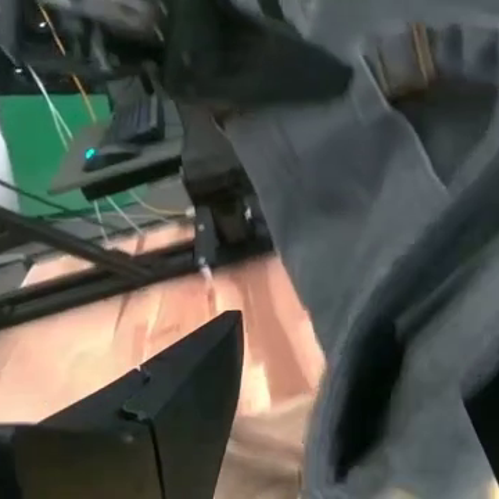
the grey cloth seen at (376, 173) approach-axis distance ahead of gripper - 82 millimeters
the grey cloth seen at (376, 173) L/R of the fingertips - right
